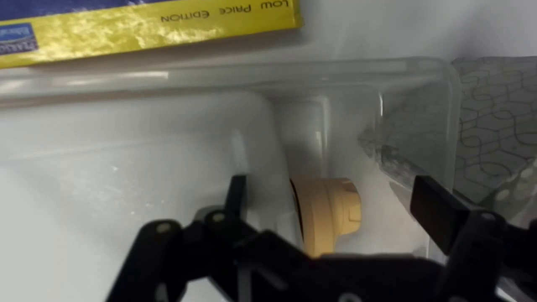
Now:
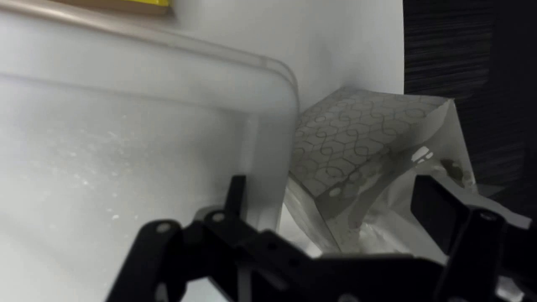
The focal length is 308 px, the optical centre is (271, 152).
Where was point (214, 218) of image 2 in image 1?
on the gripper
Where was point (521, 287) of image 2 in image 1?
on the gripper
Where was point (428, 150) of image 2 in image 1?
out of view
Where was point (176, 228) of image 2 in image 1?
on the gripper
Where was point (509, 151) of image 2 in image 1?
out of view
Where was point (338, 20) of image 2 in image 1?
out of view
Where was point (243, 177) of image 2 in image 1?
on the gripper
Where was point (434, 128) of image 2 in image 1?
out of view
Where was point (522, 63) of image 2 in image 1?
out of view
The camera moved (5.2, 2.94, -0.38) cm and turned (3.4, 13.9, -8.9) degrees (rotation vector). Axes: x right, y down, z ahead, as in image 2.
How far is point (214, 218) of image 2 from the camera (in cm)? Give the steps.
Same point in image 1: it moves with the camera, so can't triangulate
Depth ≈ 11.3 cm
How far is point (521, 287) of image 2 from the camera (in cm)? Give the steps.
Same point in image 1: it moves with the camera, so can't triangulate
Depth ≈ 11.4 cm
